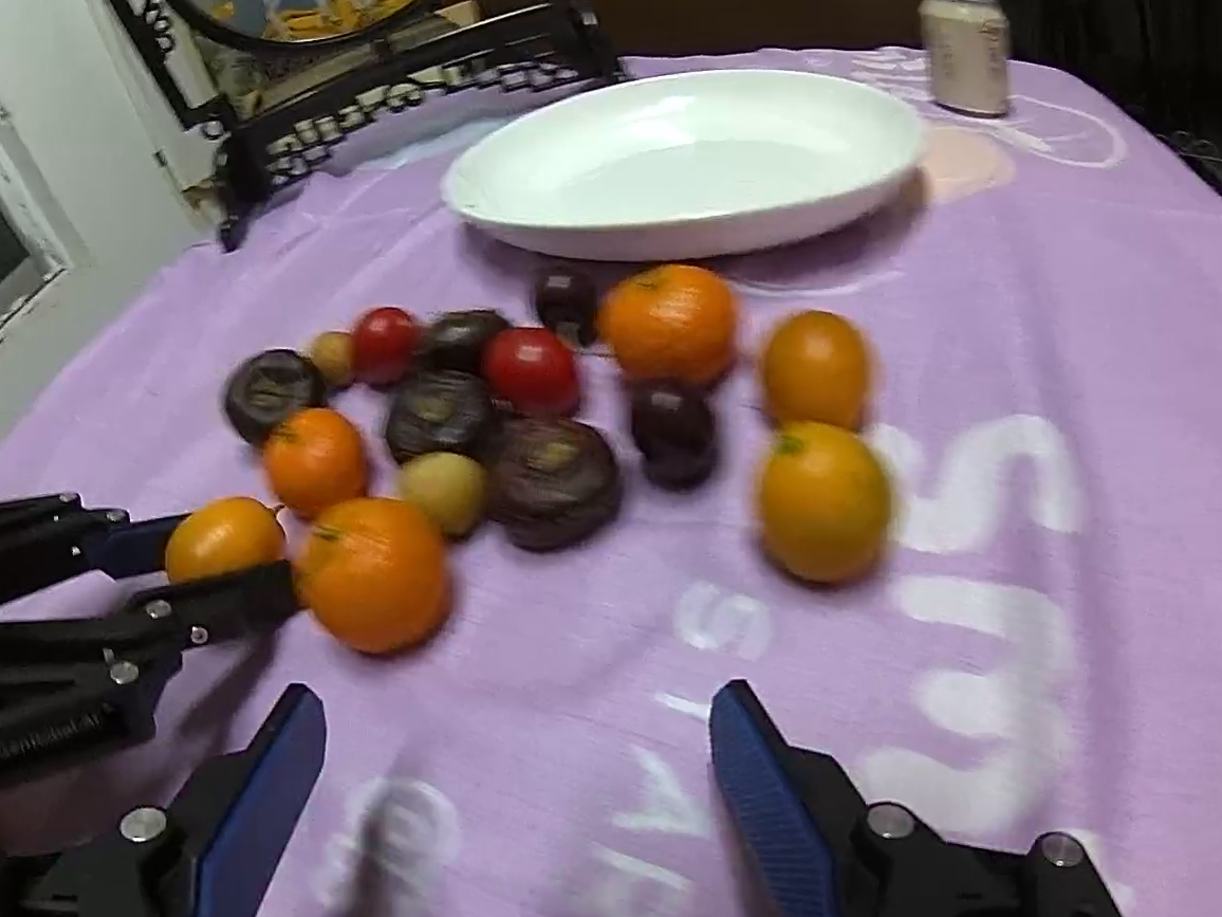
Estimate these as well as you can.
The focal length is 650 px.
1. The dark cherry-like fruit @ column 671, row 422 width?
around 2.2 cm
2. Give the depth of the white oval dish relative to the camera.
around 31.3 cm
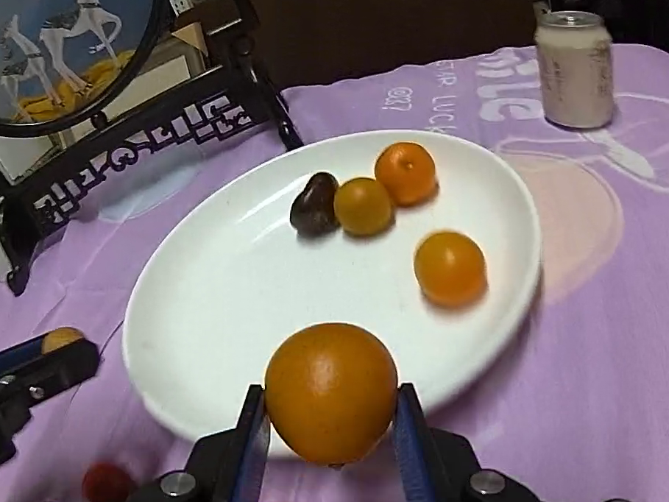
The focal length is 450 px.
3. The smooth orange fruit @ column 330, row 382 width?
around 3.4 cm
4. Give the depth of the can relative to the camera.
around 27.8 cm
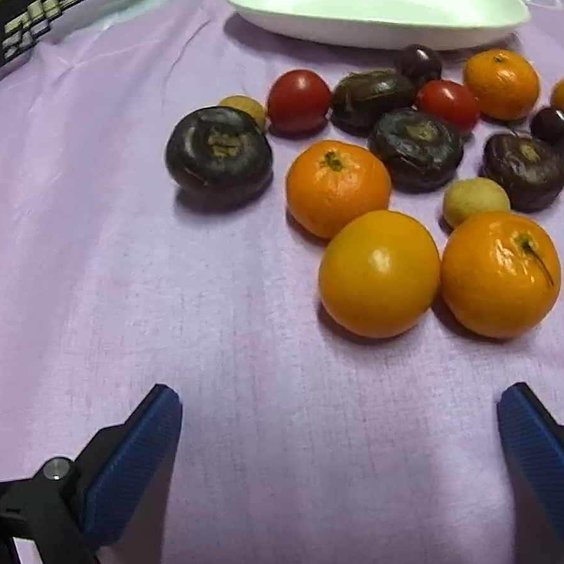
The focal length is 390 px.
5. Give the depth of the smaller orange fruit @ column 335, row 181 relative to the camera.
around 12.9 cm
